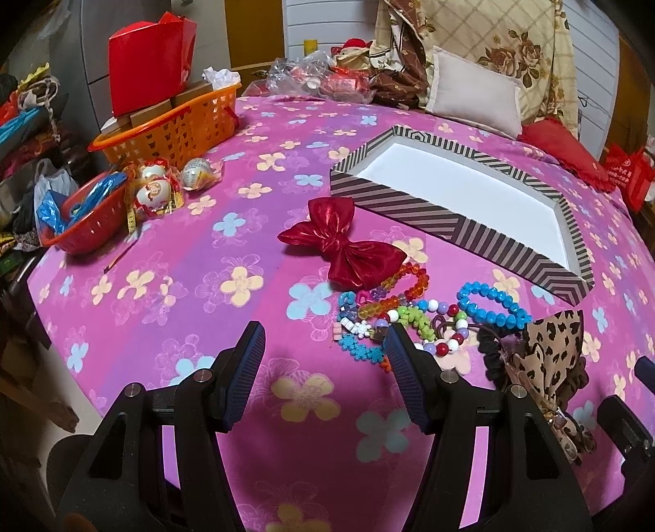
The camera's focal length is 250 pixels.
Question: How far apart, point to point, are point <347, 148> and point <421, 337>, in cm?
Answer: About 34.4 cm, straight-line.

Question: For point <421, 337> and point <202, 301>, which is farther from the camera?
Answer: Probably point <202, 301>.

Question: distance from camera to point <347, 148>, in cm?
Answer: The camera is 39.8 cm from point <347, 148>.

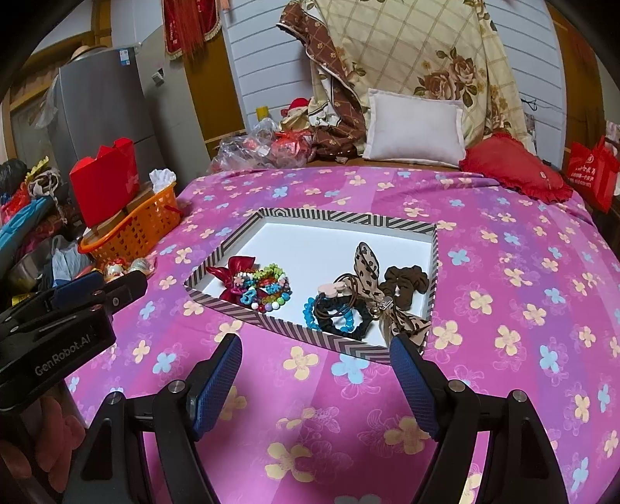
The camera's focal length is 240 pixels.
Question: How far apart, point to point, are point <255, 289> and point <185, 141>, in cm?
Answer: About 157.3 cm, straight-line.

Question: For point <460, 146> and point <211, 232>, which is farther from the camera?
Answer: Probably point <460, 146>.

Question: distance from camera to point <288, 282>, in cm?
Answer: The camera is 33.8 cm from point <288, 282>.

